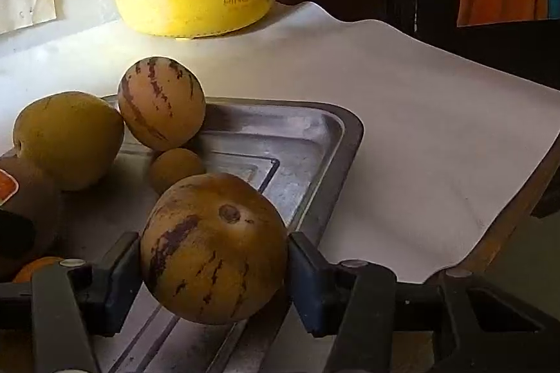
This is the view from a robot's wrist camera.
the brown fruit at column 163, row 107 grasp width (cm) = 4.8
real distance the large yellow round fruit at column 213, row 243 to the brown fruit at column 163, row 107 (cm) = 15.6
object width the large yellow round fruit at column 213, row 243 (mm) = 39
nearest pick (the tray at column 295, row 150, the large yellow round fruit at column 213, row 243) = large yellow round fruit
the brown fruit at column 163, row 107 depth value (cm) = 26.6
